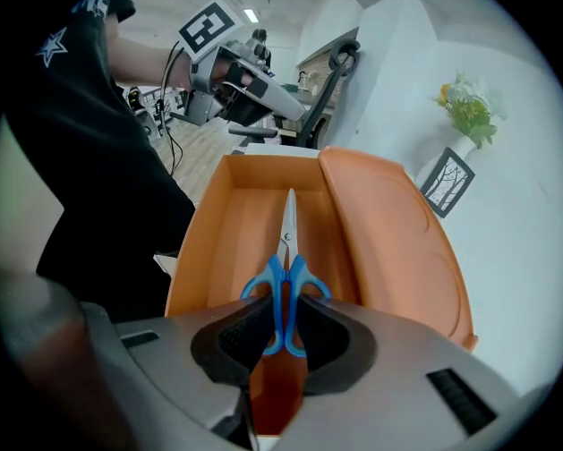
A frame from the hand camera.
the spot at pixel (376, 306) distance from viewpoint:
3.3in
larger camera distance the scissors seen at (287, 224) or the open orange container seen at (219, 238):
The open orange container
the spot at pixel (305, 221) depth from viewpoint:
7.6in
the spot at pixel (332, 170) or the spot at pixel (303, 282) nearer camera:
The spot at pixel (303, 282)
